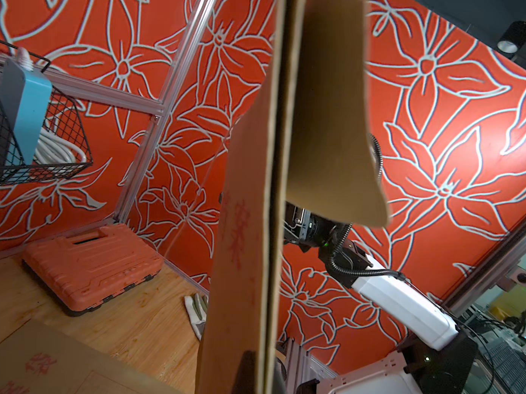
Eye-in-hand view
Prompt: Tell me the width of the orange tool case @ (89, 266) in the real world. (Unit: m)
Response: 0.25 meters

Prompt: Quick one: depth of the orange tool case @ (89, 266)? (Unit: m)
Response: 0.60 meters

